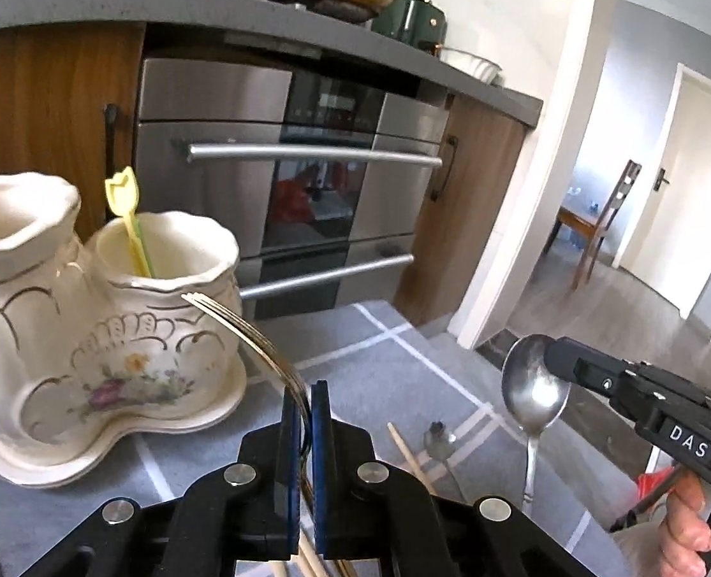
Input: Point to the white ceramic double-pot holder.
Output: (72,339)
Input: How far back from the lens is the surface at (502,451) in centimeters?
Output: About 27.7 cm.
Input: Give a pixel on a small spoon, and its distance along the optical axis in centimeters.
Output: (439,441), 27.2 cm
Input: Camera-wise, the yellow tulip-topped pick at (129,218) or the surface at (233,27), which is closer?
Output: The yellow tulip-topped pick at (129,218).
